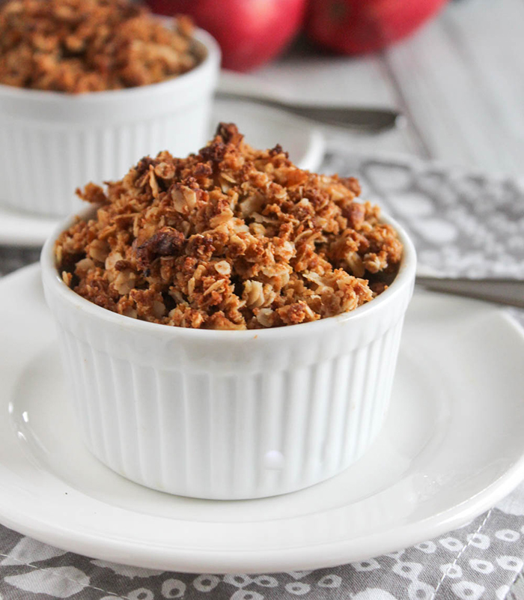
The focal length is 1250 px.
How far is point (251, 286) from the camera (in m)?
0.282
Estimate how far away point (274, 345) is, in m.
0.276
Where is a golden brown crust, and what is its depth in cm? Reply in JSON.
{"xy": [229, 240], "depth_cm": 28.7}
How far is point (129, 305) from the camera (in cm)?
28.5
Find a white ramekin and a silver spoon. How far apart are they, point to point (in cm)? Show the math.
White ramekin: pixel (230, 392), depth ~ 28.1 cm
Silver spoon: pixel (307, 108), depth ~ 49.1 cm
Offset in the image plane ~ 9.9 cm
Depth offset = 49.1 - 28.1 = 21.0 cm
Distance = sqrt(offset in the image plane**2 + depth offset**2) = sqrt(9.9**2 + 21.0**2) = 23.2 cm
